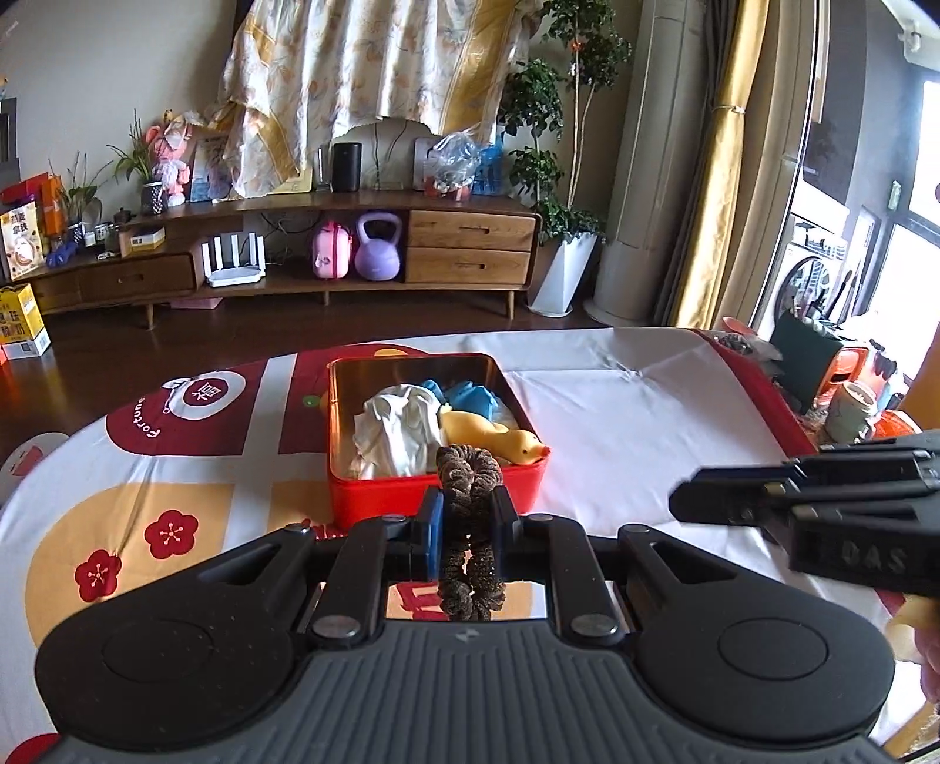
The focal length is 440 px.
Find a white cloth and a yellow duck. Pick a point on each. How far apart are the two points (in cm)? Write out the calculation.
White cloth: at (396, 439), depth ~ 35.9 cm
Yellow duck: at (517, 446), depth ~ 33.5 cm
Offset in the image plane ~ 9.6 cm
Depth offset = 35.9 - 33.5 = 2.4 cm
Total distance = sqrt(offset in the image plane**2 + depth offset**2) = sqrt(9.6**2 + 2.4**2) = 9.9 cm
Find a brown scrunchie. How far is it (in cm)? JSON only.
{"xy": [468, 471], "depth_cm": 14.6}
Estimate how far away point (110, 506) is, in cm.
30.5
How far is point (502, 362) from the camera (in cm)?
59.3
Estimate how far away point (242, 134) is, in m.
1.280
